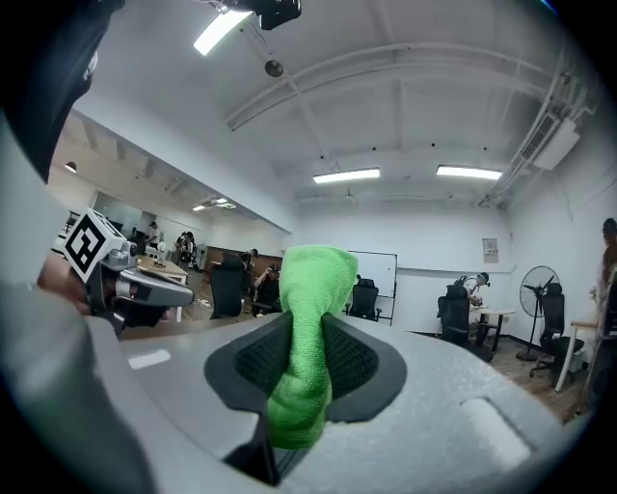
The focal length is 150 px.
How far is pixel (304, 167) from me, looking through this camera? 3.02 m
What depth does the camera see pixel (397, 157) at? 2.21 m
Give me the range from the camera to pixel (423, 213). 2.79 m
Give me the range from the camera to pixel (227, 303). 1.27 m
Give me the range from the camera to pixel (265, 193). 3.09 m
